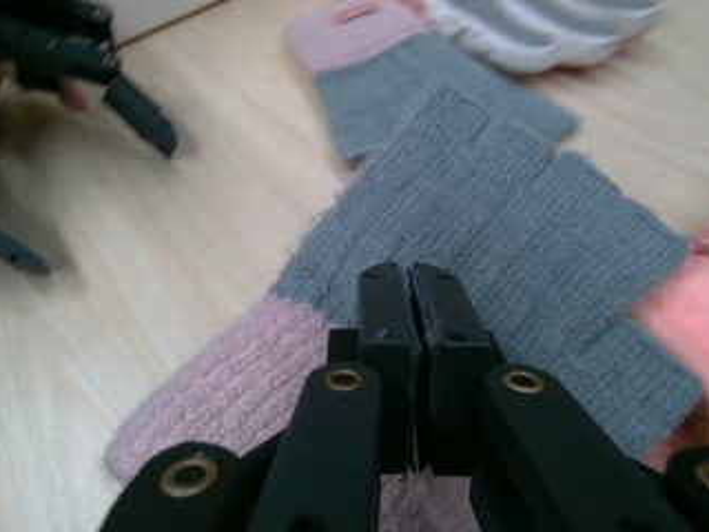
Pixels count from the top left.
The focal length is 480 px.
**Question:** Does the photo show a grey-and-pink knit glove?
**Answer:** Yes.

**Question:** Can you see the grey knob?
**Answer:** No.

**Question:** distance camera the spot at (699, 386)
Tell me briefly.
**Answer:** Approximately 4.7 inches.

